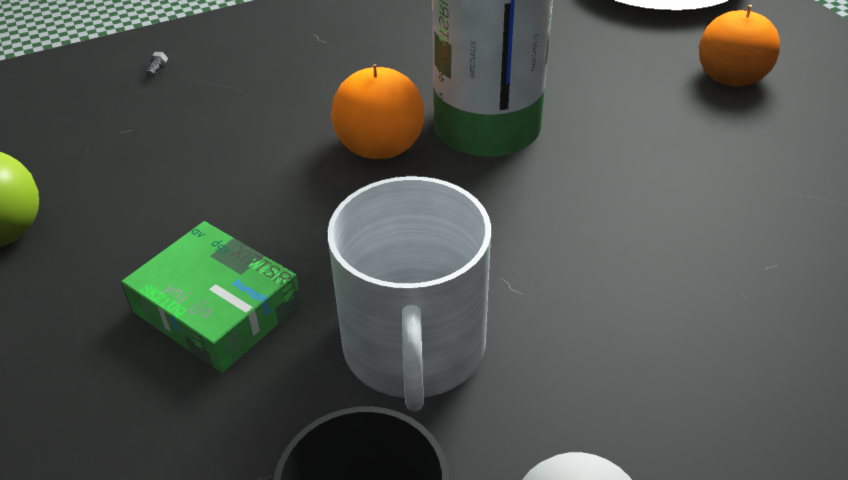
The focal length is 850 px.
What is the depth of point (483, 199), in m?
0.633
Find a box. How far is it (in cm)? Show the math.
Location: (212, 294)
Opposite edges: (158, 254), (269, 331)
Size in the image = sqrt((269 - 158)^2 + (331 - 254)^2) = 135 px
Actual size: about 9.0 cm
Depth = focal length * actual size / size in the image = 850 * 9.0 / 135 = 56.7 cm
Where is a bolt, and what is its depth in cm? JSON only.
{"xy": [156, 63], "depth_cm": 76.1}
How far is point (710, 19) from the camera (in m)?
0.817
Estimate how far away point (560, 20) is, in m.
0.821
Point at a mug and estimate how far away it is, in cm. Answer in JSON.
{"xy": [410, 251], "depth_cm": 54.3}
